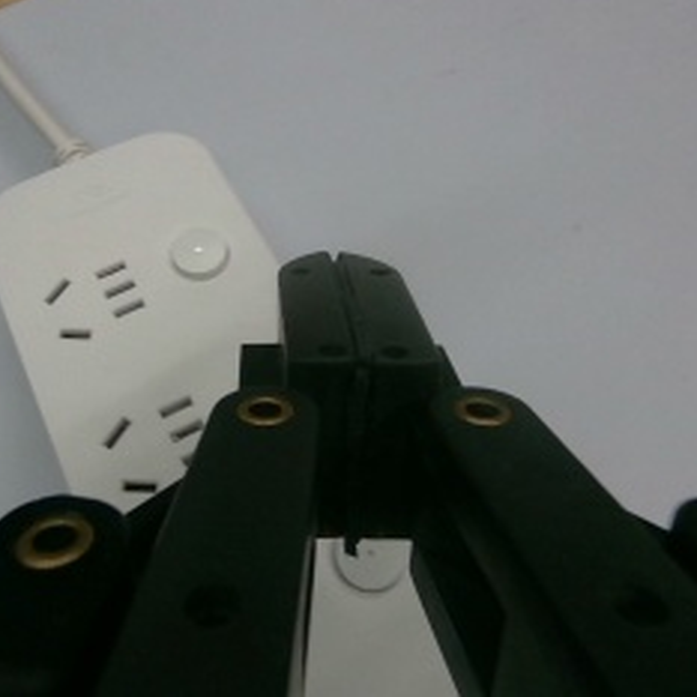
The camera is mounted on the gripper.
If this image were displayed normally, would the white power strip show up on the left or right half? Format: JSON
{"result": "left"}
Moving the white power strip away from the photo's centre by pushing: which side is the pusher on, left or right? Format: JSON
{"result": "right"}
